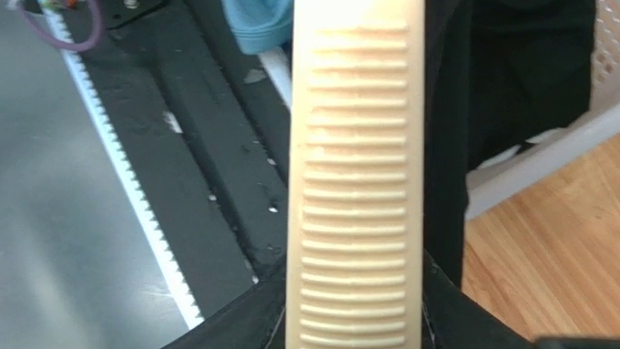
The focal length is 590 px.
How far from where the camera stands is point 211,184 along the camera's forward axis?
21.10 inches

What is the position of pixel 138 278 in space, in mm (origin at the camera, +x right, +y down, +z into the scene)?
(-146, 90, 520)

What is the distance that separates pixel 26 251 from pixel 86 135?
4.61 inches

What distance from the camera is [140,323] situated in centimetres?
50.8

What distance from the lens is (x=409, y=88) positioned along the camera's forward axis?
0.081 metres

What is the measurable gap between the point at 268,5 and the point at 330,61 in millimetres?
405

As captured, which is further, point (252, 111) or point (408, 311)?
point (252, 111)

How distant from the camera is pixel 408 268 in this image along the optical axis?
0.081 metres

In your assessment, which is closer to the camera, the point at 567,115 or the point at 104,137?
the point at 567,115

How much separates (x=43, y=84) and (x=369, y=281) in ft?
1.936

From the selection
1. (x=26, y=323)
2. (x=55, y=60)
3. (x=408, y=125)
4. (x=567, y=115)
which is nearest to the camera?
(x=408, y=125)

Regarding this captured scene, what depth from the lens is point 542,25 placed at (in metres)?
0.418

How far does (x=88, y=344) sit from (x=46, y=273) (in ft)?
0.252

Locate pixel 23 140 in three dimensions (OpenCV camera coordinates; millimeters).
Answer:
(-271, -32, 580)

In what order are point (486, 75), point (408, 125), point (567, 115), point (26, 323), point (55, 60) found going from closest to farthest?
point (408, 125)
point (486, 75)
point (567, 115)
point (26, 323)
point (55, 60)

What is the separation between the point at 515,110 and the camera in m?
0.439

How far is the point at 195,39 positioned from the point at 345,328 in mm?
541

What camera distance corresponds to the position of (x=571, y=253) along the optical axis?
46.7 centimetres

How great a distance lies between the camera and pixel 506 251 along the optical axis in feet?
1.567

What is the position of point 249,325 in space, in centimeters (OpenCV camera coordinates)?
(-0.9, 2.4, 9.3)

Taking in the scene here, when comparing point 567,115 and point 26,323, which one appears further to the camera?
point 26,323

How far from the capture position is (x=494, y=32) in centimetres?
40.9
